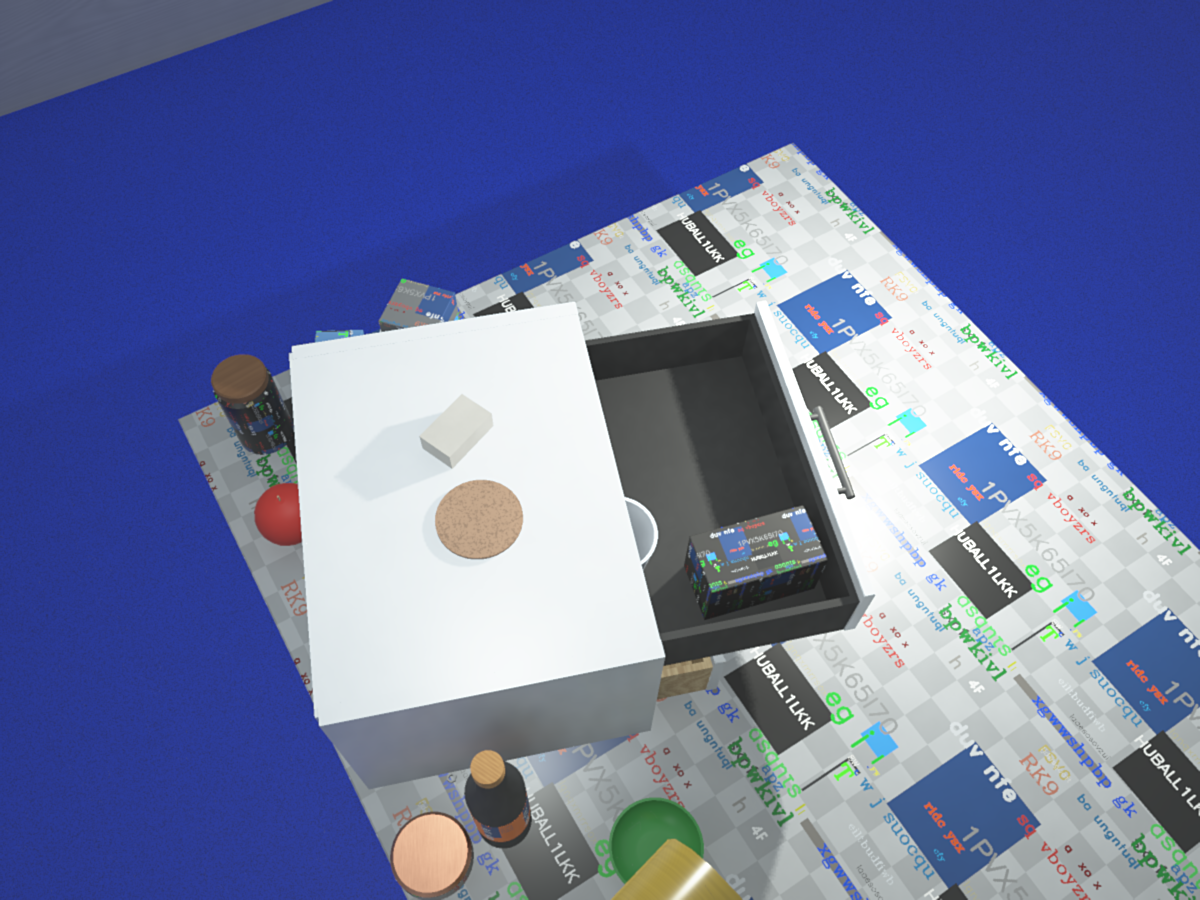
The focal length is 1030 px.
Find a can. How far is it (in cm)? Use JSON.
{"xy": [432, 856], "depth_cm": 107.2}
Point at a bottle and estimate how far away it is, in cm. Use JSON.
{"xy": [498, 800], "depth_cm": 96.9}
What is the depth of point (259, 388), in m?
1.252
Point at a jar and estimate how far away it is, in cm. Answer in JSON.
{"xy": [252, 404], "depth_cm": 125.9}
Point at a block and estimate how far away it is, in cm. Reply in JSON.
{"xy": [456, 431], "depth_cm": 106.1}
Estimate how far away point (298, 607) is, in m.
1.249
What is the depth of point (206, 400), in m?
2.440
